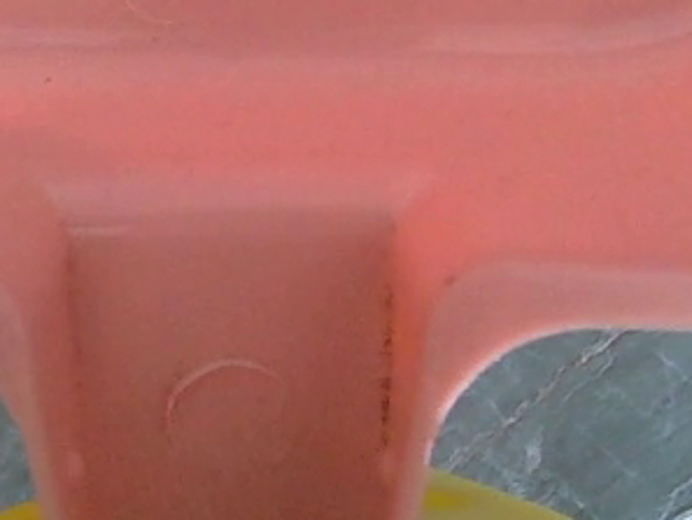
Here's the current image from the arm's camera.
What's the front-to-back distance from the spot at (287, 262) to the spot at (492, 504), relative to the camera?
The depth gap between the spot at (287, 262) and the farther spot at (492, 504) is 2.2 cm.
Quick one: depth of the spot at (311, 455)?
The spot at (311, 455) lies at roughly 6.8 cm from the camera.
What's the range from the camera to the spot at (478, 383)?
The picture puts the spot at (478, 383) at a depth of 28.5 cm.
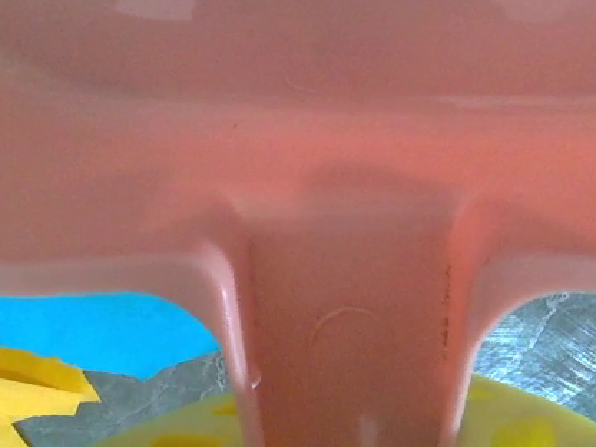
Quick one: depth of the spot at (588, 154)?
The spot at (588, 154) lies at roughly 6.8 cm from the camera.
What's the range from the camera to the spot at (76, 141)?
The picture puts the spot at (76, 141) at a depth of 7.4 cm.
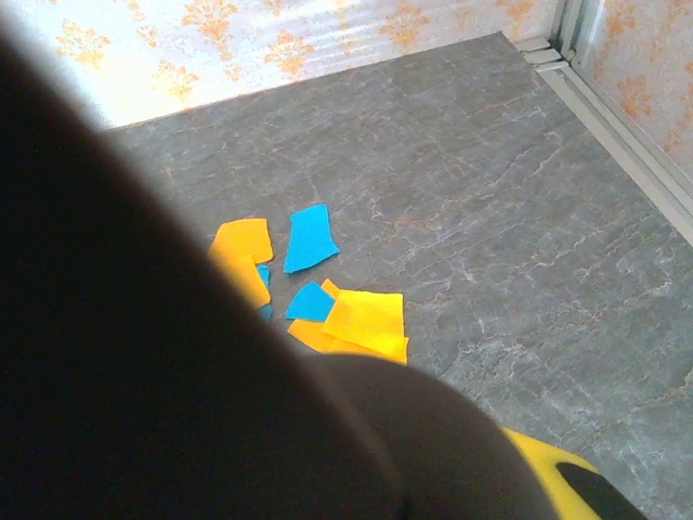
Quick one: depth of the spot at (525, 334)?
The spot at (525, 334) lies at roughly 29.9 cm from the camera.
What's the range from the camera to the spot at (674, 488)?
The picture puts the spot at (674, 488) at a depth of 23.5 cm.
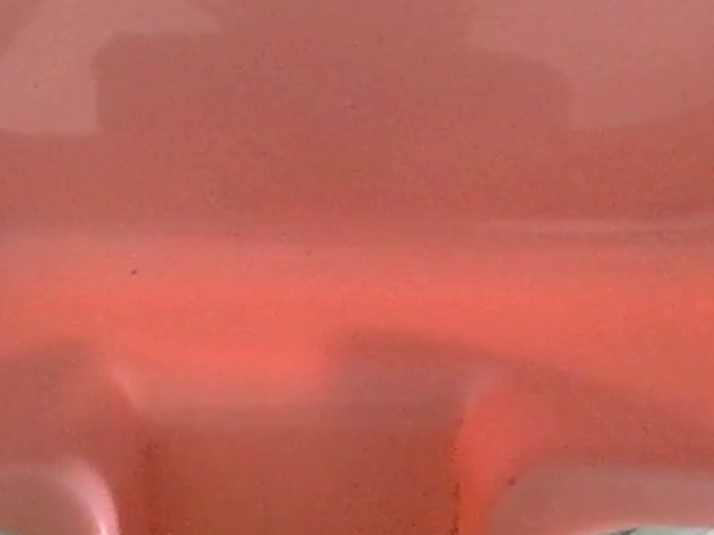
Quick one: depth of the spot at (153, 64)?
The spot at (153, 64) lies at roughly 7.4 cm from the camera.
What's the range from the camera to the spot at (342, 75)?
The picture puts the spot at (342, 75) at a depth of 7.4 cm.
